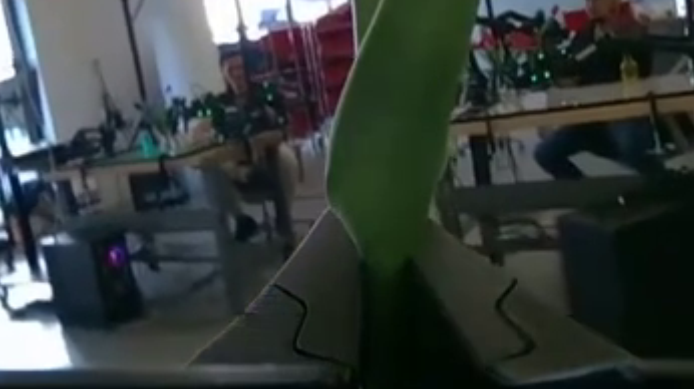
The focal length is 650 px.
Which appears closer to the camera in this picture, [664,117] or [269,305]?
[269,305]

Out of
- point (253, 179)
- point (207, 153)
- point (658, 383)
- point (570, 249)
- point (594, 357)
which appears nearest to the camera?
point (658, 383)

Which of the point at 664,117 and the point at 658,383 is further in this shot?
the point at 664,117

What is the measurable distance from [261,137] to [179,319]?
104.7 centimetres

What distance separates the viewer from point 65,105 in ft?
14.291

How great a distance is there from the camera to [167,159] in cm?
327.3

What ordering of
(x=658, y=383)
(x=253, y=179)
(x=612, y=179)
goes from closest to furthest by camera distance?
(x=658, y=383) → (x=612, y=179) → (x=253, y=179)

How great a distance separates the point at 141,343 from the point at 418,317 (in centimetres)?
333.4

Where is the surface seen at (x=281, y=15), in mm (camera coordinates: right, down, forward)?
(-515, -1408, 5000)

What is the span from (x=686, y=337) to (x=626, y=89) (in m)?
0.955

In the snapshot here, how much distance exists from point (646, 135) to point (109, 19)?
148.30 inches

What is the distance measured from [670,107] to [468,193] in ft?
2.695

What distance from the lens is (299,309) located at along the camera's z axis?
7.0 centimetres

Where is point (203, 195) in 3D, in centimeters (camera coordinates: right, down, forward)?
(-77.2, 0.1, 350.0)

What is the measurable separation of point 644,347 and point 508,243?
3.324 ft

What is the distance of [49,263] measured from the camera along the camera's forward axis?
3.521 m

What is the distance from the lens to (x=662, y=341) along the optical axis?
2083 mm

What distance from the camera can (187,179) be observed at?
11.680ft

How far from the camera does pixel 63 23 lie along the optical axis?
449.2cm

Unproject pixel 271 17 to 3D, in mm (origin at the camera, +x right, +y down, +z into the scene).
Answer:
(-588, -1381, 4957)

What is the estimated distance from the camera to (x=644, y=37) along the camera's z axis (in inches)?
108.56

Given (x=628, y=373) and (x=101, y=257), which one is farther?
(x=101, y=257)

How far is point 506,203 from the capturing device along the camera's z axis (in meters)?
2.615
